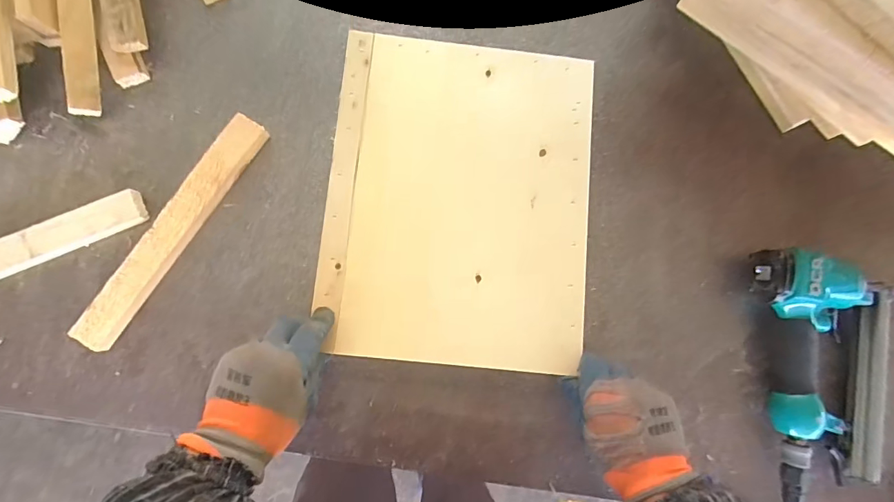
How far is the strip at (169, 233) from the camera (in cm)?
46.6
